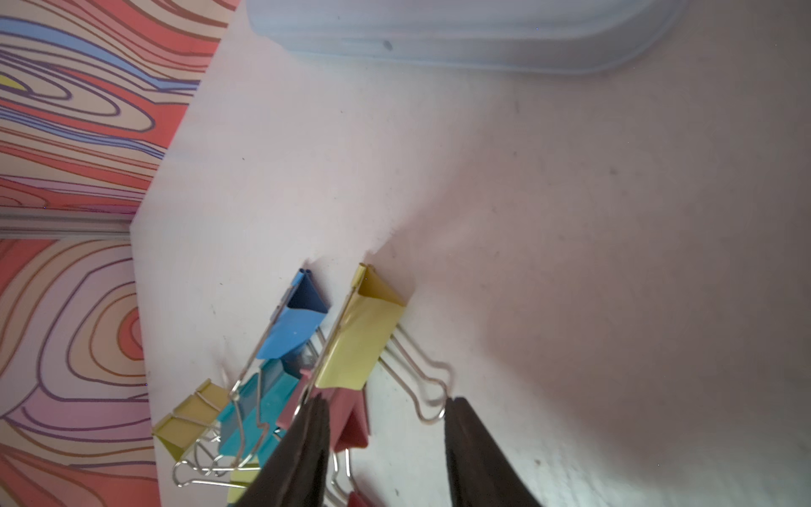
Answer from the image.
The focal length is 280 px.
Always grabbing the leftmost remaining item in view, which of the pink clip near column 347, row 404 or the pastel yellow folding binder clip near column 178, row 430 gets picked second?
=> the pink clip
If x runs from the photo's left edge rightward, is the pink clip near column 347, row 404's x minus the pastel yellow folding binder clip near column 178, row 430's x negative?
=> no
With a depth crop keeping only points closer than some threshold, which of the pastel yellow folding binder clip near column 178, row 430 or the pink clip near column 347, row 404 could be kept while the other is removed?
=> the pink clip
